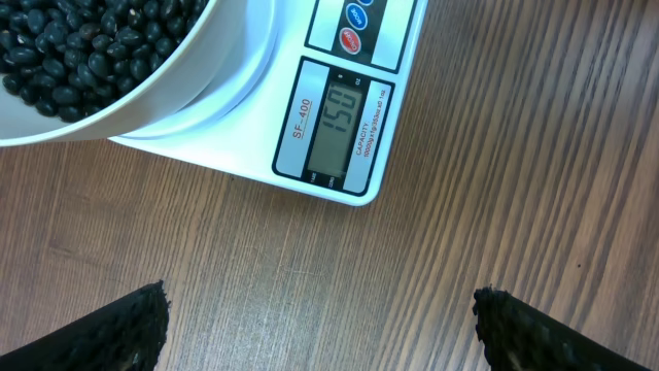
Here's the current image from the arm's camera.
Say whether the arm needs to shift left or right to align with the white bowl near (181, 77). left
Say whether the arm needs to shift left or right to align with the small white rectangular scale near (303, 138). left
Does the TCP fall short of the white bowl after 100 millimetres along its heading? True or false? false
Please give the horizontal and the vertical move that line up the jaws with the display. Measure in mm. Just the number. Positive means right and up. [1, 7]
